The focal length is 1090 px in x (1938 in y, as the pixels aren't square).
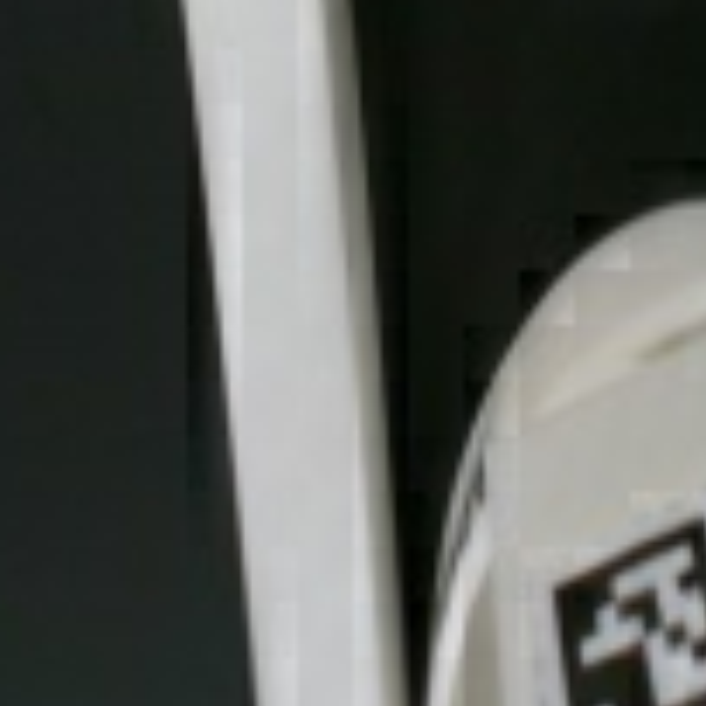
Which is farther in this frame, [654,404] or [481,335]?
[481,335]

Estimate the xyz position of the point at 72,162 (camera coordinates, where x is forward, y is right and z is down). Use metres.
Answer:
(0.201, -0.049, -0.019)

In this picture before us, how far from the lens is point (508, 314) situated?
7.74 inches

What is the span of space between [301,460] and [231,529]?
4.0 centimetres

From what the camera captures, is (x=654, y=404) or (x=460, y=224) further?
(x=460, y=224)

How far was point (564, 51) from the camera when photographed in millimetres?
188

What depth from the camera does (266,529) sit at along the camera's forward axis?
0.175 m

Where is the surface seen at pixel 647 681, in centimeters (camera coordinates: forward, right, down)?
(12.4, 3.4, 2.2)

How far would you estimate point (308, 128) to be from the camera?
16.5 cm

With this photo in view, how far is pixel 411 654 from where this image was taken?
206 millimetres

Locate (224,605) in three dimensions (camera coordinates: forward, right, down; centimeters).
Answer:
(21.1, -2.4, 2.7)

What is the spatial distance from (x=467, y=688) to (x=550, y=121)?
58 millimetres

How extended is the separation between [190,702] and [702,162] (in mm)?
112

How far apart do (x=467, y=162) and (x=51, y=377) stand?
3.12 inches

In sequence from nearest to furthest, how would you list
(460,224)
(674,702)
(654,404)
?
(674,702), (654,404), (460,224)

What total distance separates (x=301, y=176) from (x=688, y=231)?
0.067m

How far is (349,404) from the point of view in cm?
17.1

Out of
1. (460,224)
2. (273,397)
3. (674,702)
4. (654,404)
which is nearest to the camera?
(674,702)

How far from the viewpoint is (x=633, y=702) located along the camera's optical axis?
123mm

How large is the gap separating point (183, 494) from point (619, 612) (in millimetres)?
100

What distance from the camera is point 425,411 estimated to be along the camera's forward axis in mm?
201

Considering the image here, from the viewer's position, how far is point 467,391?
200 millimetres

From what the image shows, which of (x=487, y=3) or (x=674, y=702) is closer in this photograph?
(x=674, y=702)
